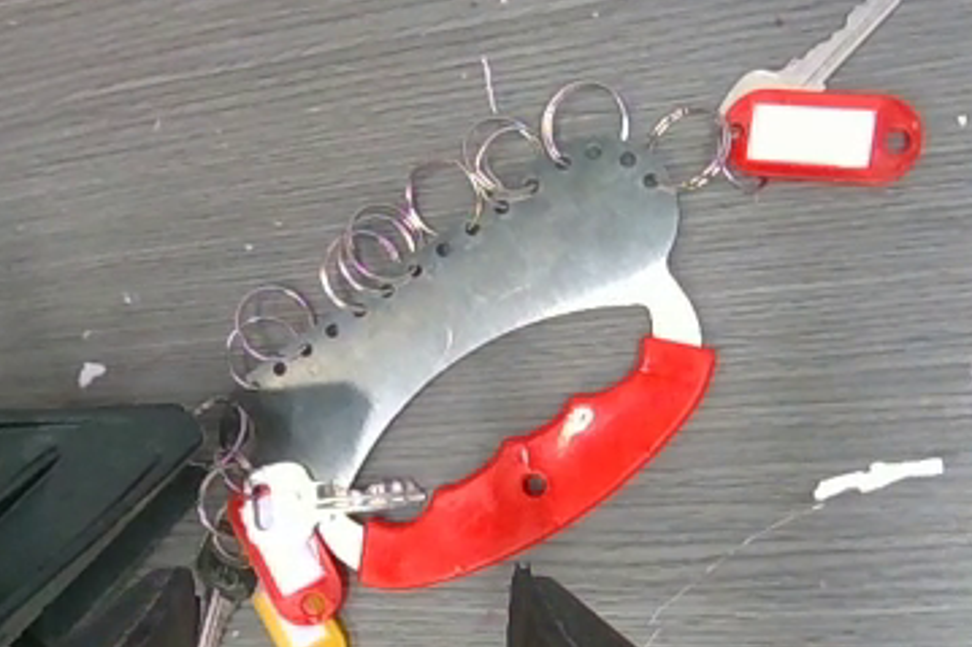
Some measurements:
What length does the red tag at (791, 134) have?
4.5 cm
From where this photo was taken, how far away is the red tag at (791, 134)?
27.2 cm
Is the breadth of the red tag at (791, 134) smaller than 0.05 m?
yes
